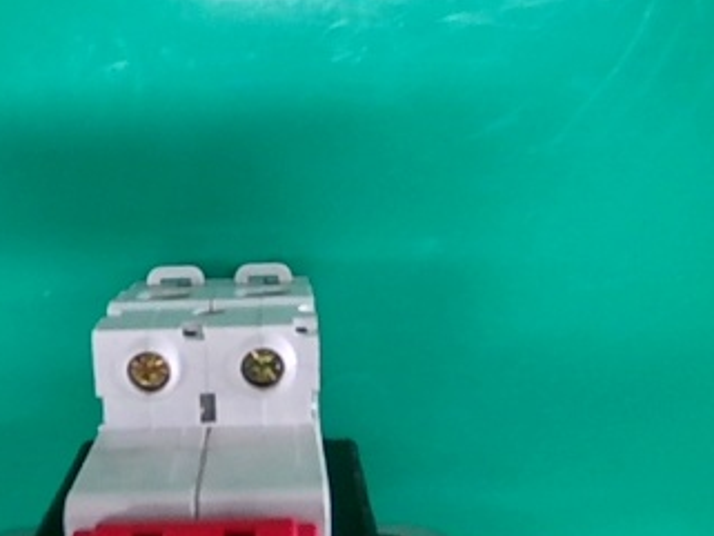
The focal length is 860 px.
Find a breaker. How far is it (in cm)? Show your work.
Position in the image: (196, 501)
Edge pixels: (74, 482), (325, 482)
Apparent span = 325 - 74 = 251 px
True span ~ 3.6 cm
Depth = focal length * true span / apparent span = 860 * 3.6 / 251 = 12.3 cm
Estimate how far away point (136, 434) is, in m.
0.135
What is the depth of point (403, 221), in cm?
17.4
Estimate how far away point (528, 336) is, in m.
0.178
